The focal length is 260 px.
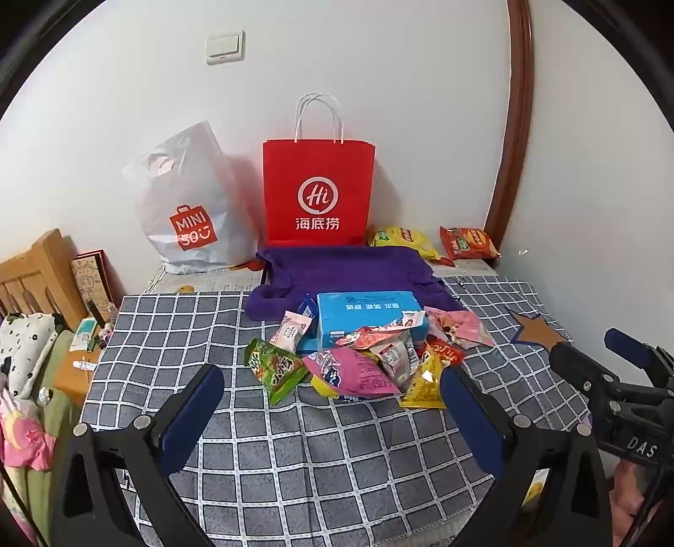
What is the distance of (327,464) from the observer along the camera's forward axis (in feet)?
0.765

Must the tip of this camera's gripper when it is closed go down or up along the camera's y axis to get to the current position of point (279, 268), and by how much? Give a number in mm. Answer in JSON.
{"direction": "up", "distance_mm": 84}

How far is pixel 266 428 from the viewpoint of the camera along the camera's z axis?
0.848ft

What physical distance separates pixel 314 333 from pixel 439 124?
0.610 meters

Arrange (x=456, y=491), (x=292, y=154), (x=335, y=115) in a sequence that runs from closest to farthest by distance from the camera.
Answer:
(x=456, y=491) < (x=292, y=154) < (x=335, y=115)

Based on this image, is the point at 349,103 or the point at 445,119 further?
the point at 445,119

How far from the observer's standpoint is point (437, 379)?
285mm

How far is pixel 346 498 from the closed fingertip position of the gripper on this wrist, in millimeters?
189

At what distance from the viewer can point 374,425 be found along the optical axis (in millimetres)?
268

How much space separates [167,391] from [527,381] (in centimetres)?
53.1

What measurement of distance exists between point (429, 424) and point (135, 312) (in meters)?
0.516

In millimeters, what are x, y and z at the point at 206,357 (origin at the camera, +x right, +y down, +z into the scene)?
(-181, 93, 334)

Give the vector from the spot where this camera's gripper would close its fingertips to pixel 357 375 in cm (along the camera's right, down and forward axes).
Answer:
(2.8, 5.8, 14.8)

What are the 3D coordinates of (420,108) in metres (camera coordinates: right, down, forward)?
(0.222, -0.465, 0.506)

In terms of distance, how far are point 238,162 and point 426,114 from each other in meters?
0.487

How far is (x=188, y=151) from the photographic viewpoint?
14.22 inches

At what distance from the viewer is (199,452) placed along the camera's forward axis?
224 millimetres

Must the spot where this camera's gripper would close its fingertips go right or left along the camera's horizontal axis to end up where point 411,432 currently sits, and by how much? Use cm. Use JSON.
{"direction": "right", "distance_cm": 9.2}

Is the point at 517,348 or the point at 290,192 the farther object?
the point at 290,192

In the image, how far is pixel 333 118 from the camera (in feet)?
1.655

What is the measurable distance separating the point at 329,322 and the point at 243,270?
0.297m

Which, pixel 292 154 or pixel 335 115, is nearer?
pixel 292 154

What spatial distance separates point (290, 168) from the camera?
18.83 inches

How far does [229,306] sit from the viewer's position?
0.432 metres

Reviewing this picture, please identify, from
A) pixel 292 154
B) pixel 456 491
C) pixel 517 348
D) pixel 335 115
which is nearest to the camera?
pixel 456 491

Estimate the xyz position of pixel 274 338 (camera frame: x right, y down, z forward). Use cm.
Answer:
(-8.6, 6.8, 37.4)

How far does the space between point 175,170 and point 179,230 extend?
0.143m
